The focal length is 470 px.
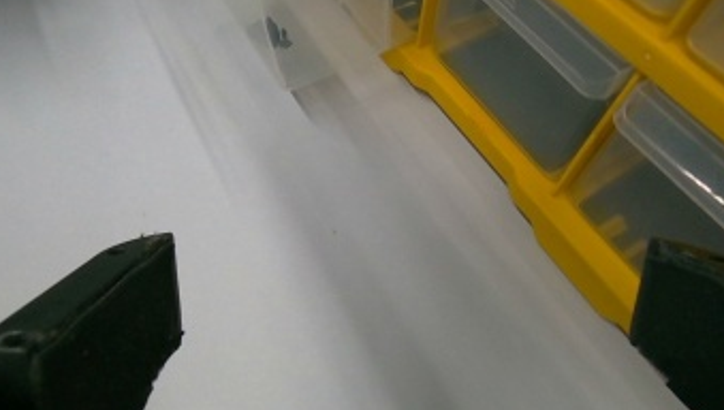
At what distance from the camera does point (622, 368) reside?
21.6cm

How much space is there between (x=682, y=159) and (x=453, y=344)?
122 millimetres

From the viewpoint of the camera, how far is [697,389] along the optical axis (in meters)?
0.076

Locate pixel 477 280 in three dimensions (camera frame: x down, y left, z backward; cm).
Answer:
(3.9, -5.9, -23.7)

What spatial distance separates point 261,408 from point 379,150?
153 mm

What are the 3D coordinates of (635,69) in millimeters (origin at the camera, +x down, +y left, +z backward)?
(-48, -96, -164)

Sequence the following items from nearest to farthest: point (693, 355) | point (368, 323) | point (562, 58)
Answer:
point (693, 355), point (562, 58), point (368, 323)

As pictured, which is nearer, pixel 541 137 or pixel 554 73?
pixel 554 73

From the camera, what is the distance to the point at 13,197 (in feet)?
0.845

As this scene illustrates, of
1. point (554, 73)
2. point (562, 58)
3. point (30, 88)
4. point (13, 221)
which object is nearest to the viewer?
point (562, 58)

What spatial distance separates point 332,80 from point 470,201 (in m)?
0.121

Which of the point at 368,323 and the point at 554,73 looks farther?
the point at 368,323

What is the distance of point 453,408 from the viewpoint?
206 millimetres

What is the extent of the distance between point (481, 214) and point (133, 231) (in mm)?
189

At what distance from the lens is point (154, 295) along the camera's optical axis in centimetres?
8.0

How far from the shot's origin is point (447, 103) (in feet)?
0.894

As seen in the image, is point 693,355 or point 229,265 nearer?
point 693,355

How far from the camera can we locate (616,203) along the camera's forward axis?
20.9 cm

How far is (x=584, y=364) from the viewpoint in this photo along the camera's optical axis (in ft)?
0.712

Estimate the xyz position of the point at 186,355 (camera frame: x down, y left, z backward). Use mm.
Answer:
(71, 83, -216)

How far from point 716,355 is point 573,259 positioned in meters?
0.162

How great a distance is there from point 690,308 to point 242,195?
0.221m

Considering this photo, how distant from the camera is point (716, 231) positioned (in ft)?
0.569
